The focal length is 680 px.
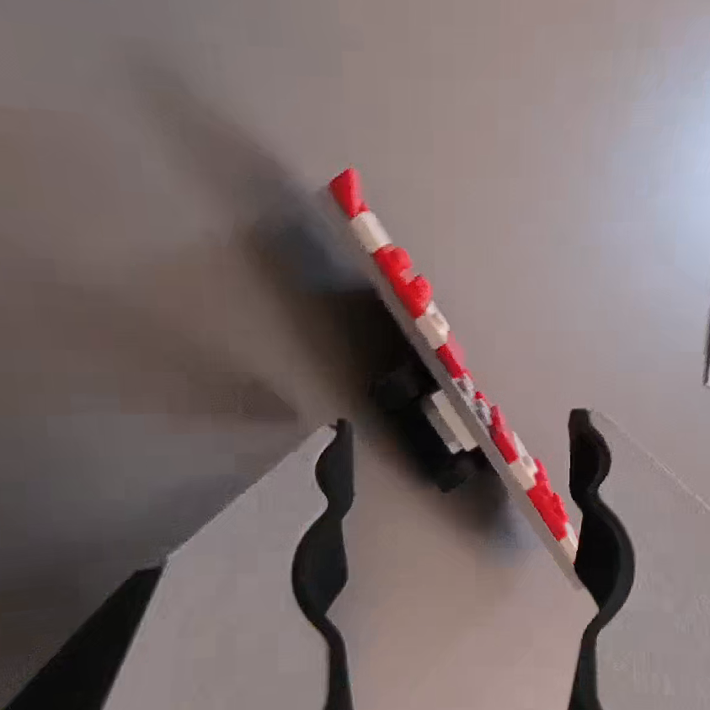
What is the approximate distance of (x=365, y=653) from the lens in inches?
6.09

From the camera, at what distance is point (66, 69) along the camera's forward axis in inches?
6.20

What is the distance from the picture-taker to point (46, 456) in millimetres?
139

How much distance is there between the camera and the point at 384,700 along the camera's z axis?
0.15 meters

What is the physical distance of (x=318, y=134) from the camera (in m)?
0.18

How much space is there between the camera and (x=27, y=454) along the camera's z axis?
13.8cm

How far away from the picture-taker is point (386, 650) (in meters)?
0.16

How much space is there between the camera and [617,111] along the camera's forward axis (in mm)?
225

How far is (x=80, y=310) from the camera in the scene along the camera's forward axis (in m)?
0.15
